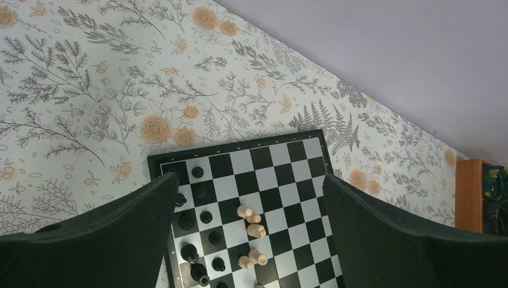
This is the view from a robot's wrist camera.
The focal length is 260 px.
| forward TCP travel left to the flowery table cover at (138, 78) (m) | 0.221 |
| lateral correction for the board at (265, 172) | right |
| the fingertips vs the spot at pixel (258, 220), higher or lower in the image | higher |
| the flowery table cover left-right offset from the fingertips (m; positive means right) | -0.161 |
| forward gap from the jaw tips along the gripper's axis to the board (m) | 0.138 |
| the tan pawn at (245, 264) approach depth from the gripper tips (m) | 0.015 |
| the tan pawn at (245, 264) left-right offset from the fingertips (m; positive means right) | -0.010 |
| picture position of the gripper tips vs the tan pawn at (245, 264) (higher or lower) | higher |
